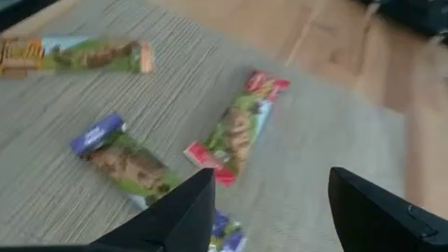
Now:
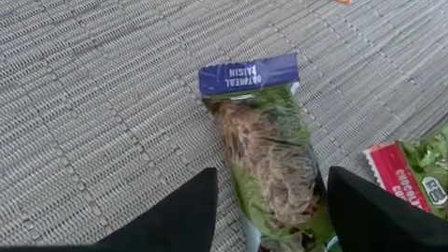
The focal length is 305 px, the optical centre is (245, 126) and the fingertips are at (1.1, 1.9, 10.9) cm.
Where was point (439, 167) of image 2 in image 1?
[220, 144]
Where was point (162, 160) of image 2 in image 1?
[73, 199]
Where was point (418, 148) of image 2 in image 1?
[208, 139]
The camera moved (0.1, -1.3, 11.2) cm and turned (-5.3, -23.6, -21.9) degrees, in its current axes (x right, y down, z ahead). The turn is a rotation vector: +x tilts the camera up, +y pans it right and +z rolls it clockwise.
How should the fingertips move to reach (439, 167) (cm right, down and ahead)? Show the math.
In image 1: (220, 144)
Lens distortion: small
Without the rotation = (220, 144) rotated by (5.3, 23.6, 21.9) degrees = (347, 130)
Shift in x = 347 - 439 = -92 px
Pixels from centre = 347 - 245 = 102 px
Depth = (focal length * move right - pixels from centre * move ahead) / shift = (305 * 0.1 - 102 * 11.2) / (-92) = (30.5 - 1142.4) / (-92) = -1111.9 / (-92) = 12.1 cm
Right of the camera = (x - centre x) * depth / focal length = (439 - 245) * 12.1 / 305 = 7.7 cm
Down from the camera = (y - centre y) * depth / focal length = (167 - 126) * 12.1 / 305 = 1.6 cm
From the fingertips = (right, down, depth) - fingertips = (7.7, 1.6, 12.1) - (1.1, 1.9, 10.9) = (6.6, -0.3, 1.2) cm
If I closed now, would that point be between the fingertips? no
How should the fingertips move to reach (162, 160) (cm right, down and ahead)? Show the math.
In image 1: (73, 199)
Lens distortion: small
Without the rotation = (73, 199) rotated by (5.3, 23.6, 21.9) degrees = (205, 125)
Shift in x = 205 - 162 = 43 px
Pixels from centre = 205 - 245 = -40 px
Depth = (focal length * move right - pixels from centre * move ahead) / shift = (305 * 0.1 - (-40) * 11.2) / 43 = (30.5 - (-448)) / 43 = 478.5 / 43 = 11.1 cm
Right of the camera = (x - centre x) * depth / focal length = (162 - 245) * 11.1 / 305 = -3.0 cm
Down from the camera = (y - centre y) * depth / focal length = (160 - 126) * 11.1 / 305 = 1.2 cm
From the fingertips = (right, down, depth) - fingertips = (-3.0, 1.2, 11.1) - (1.1, 1.9, 10.9) = (-4.1, -0.7, 0.2) cm
If I closed now, would that point be between the fingertips? maybe
